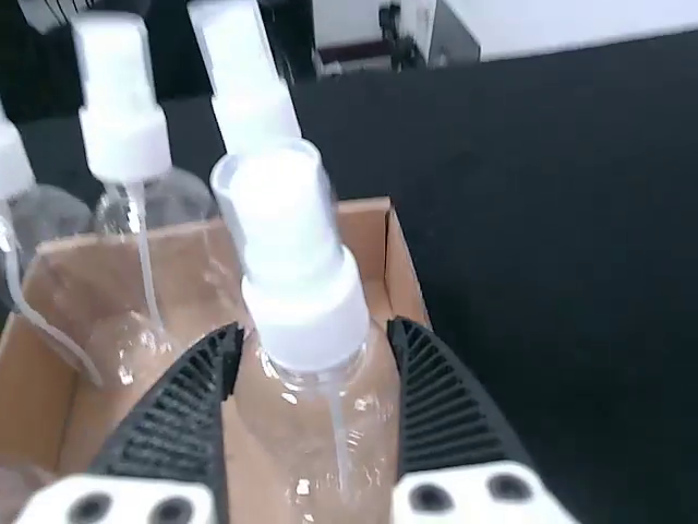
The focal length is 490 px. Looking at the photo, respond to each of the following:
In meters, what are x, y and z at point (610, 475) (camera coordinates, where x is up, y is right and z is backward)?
(-0.086, 0.104, -0.193)

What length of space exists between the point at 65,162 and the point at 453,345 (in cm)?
28.6

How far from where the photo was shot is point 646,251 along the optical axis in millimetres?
259

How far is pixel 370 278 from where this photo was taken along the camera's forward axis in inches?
10.13

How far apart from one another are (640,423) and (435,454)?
0.536 feet

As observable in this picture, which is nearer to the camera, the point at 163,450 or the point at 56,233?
the point at 163,450

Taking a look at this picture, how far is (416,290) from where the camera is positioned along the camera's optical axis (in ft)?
0.637

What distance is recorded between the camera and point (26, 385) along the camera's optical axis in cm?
18.9

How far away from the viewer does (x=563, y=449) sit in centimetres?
20.1

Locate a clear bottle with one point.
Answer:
[307, 294]

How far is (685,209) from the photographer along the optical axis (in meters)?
0.275

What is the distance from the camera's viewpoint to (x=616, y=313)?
9.36 inches

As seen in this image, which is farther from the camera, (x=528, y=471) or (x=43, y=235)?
(x=43, y=235)

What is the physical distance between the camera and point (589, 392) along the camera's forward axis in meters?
0.215

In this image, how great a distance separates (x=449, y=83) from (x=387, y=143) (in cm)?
8.1

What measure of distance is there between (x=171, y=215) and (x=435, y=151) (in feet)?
0.661

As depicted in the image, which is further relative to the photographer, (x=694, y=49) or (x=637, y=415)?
(x=694, y=49)

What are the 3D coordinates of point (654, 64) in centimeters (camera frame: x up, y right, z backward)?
(13.8, 22.6, -36.0)
